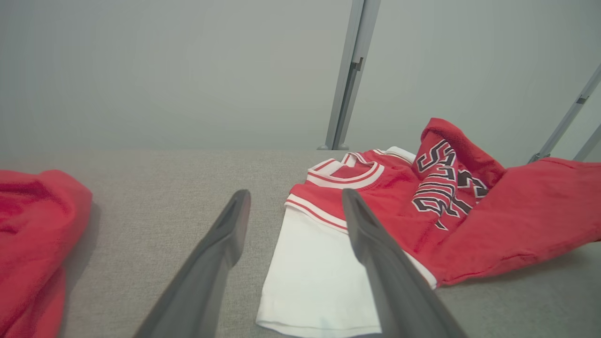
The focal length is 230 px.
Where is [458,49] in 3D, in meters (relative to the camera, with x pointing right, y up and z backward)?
(0.454, 0.373, -0.648)

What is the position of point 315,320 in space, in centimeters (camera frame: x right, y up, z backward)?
(1.0, -10.0, -16.2)

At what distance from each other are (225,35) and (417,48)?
0.50 m

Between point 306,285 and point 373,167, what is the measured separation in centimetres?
19.1

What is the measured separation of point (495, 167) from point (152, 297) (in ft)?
1.32

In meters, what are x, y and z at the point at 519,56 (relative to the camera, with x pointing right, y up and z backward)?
(0.691, 0.389, -0.695)

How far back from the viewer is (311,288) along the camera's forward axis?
0.18 meters

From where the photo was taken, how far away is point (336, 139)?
2.465 feet

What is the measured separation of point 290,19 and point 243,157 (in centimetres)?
36.9

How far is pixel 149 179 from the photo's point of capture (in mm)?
283

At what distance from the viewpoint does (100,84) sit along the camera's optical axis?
19.75 inches

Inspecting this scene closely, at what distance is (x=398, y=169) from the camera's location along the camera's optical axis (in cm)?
32.9

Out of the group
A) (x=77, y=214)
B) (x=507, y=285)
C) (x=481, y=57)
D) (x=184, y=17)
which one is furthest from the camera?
(x=481, y=57)

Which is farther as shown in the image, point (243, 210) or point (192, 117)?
point (192, 117)

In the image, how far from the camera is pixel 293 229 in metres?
0.23

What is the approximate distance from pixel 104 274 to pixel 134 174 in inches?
6.01

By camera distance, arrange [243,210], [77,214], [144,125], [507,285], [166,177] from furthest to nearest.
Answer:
1. [144,125]
2. [166,177]
3. [507,285]
4. [77,214]
5. [243,210]

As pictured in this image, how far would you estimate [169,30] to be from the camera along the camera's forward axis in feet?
1.58

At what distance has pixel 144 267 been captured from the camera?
18.2cm

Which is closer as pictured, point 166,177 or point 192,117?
point 166,177

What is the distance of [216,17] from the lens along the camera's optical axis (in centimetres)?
48.8

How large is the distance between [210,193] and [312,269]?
15.0 centimetres

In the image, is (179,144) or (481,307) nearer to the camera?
(481,307)
